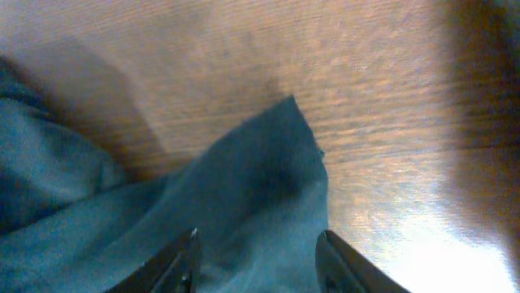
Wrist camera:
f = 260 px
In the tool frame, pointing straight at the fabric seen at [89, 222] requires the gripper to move down.
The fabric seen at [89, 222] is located 13 cm from the end effector's fingertips.
